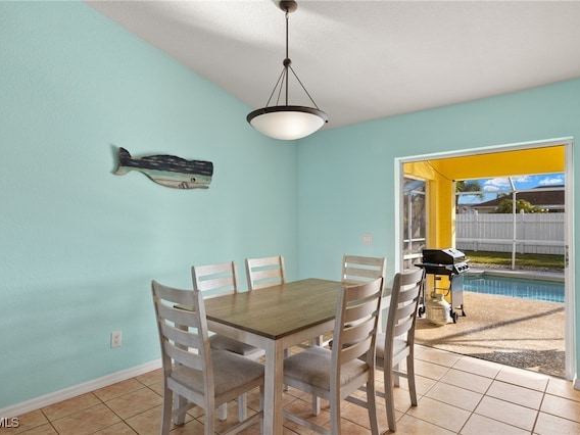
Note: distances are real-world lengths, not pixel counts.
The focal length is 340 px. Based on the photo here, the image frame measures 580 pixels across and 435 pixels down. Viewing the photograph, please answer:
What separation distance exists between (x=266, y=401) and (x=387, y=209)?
2539 millimetres

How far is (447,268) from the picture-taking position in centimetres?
422

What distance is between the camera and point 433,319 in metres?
4.31

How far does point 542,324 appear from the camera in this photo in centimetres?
436

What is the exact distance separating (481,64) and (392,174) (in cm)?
129

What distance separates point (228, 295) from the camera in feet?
7.93

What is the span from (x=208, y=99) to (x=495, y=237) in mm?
6426

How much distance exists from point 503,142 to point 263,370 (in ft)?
8.78

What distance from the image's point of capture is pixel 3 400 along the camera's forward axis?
83.3 inches

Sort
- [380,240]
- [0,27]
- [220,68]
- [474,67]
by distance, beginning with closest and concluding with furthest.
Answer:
1. [0,27]
2. [474,67]
3. [220,68]
4. [380,240]

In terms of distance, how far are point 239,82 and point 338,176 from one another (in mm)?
1535

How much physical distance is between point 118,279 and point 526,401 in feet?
10.2

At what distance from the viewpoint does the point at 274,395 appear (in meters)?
1.57

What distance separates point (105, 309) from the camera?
2.61 m

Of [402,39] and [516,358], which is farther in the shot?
[516,358]

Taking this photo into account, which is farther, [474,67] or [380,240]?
[380,240]

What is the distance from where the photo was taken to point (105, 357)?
2.61m

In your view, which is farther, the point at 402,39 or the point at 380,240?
the point at 380,240

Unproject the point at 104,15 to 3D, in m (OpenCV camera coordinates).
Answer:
(-1.44, -1.56, 2.59)

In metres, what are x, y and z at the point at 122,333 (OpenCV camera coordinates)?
(-1.36, 0.94, 2.71)

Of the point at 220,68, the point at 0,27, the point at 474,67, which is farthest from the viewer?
the point at 220,68

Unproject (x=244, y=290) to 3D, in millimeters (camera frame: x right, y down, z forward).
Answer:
(-499, 796, 3710)

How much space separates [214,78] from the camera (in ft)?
10.9
